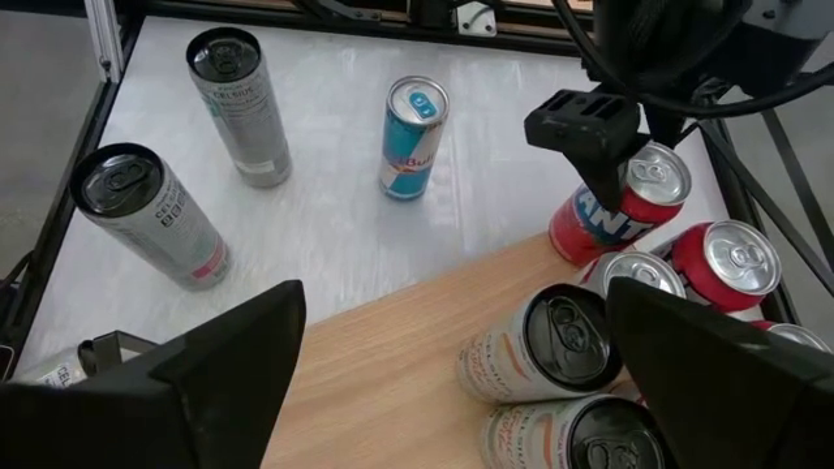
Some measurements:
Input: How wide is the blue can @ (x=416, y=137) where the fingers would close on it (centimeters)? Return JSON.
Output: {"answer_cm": 4.9}
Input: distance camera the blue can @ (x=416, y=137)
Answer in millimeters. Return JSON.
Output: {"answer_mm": 352}
